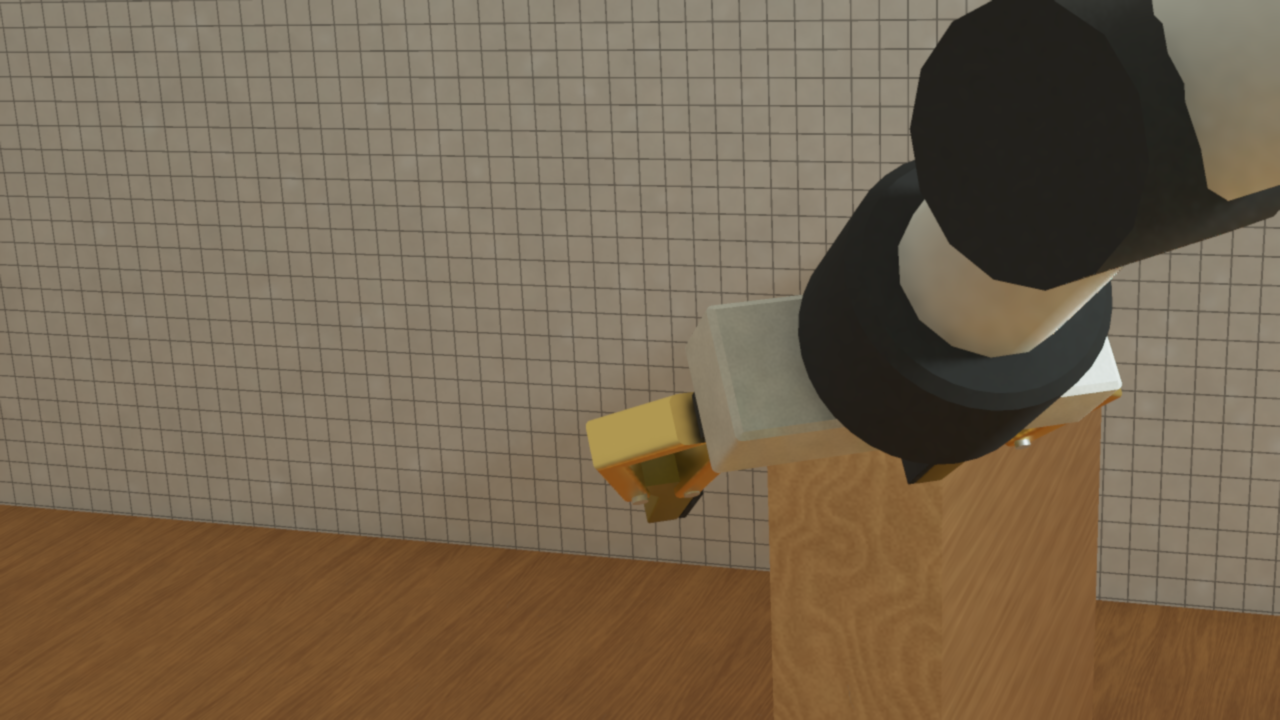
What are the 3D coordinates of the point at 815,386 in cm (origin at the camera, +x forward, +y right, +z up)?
(43.5, 4.2, -0.6)

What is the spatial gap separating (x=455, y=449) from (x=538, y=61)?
58.4 centimetres

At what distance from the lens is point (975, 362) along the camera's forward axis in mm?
400

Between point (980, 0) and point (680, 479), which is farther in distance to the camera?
point (980, 0)

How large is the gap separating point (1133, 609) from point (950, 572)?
120.9cm

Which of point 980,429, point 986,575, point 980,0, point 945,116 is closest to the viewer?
point 945,116

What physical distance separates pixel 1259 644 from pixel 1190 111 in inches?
82.27

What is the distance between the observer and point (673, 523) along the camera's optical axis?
2559 mm

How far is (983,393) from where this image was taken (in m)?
0.398

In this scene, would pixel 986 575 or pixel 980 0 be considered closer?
pixel 986 575

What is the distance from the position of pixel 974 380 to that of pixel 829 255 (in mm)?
48

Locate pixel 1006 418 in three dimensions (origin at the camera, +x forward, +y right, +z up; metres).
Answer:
(0.407, 0.082, -0.013)

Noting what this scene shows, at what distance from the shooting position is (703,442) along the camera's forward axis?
0.466 meters

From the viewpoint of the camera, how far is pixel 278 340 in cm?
267.3

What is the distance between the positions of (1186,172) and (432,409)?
2345mm

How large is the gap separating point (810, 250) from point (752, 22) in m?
0.304

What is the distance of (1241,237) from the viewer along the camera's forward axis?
220.6 centimetres

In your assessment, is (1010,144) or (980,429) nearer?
(1010,144)

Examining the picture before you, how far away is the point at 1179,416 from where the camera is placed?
7.523 ft

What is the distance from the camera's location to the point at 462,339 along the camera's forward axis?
257.8 cm

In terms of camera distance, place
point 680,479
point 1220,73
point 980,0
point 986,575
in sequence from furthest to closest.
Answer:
point 980,0
point 986,575
point 680,479
point 1220,73

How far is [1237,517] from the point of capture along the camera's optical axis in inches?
90.86

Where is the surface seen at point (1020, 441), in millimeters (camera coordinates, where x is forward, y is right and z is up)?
(530, 111, -24)
